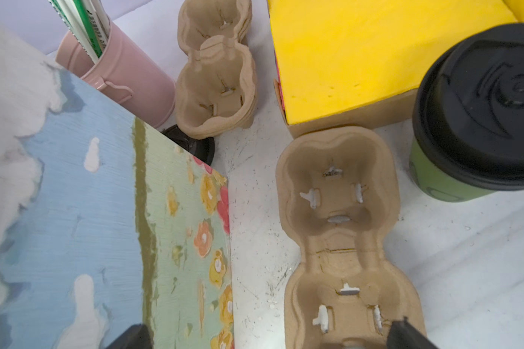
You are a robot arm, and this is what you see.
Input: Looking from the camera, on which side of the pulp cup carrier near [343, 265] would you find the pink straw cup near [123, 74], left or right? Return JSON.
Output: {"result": "left"}
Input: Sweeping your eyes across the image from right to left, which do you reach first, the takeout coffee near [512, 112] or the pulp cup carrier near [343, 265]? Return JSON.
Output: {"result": "the takeout coffee"}
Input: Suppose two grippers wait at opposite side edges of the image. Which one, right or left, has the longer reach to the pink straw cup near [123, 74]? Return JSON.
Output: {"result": "right"}
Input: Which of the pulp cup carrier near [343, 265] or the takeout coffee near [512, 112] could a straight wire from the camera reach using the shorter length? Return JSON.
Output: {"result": "the takeout coffee"}
